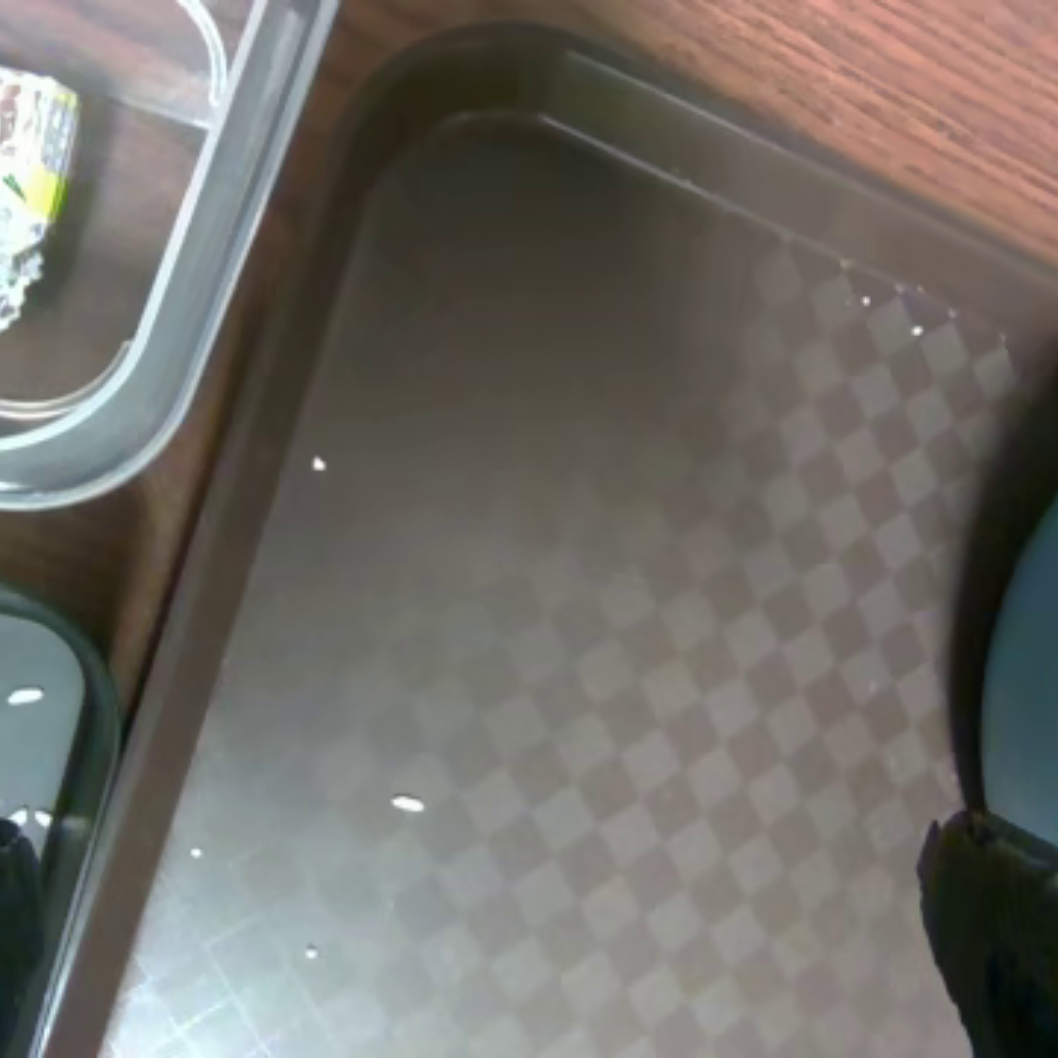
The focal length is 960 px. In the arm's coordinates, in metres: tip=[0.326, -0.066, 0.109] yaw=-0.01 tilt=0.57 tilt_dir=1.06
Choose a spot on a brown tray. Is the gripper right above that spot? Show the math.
Brown tray: at (589, 598)
Going straight down, the gripper lands at: (310, 705)
Offset right in the picture ≈ 0.064 m
Offset up in the picture ≈ 0.024 m
Picture right, in the arm's axes = (cos(yaw), sin(yaw)) = (cos(-0.01), sin(-0.01)) = (1.000, -0.010)
Picture up, in the arm's axes = (-sin(yaw), cos(yaw)) = (0.010, 1.000)
Move = offset right * picture right + offset up * picture up = 0.064 * (1.000, -0.010) + 0.024 * (0.010, 1.000) = (0.064, 0.023) m
Target = tip + move = (0.326, -0.066) + (0.064, 0.023) = (0.390, -0.043) m
Length of the move = sqrt(0.064^2 + 0.023^2) = 0.068 m
Lined up (within 0.02 m)? 0.068 >= 0.02, so no
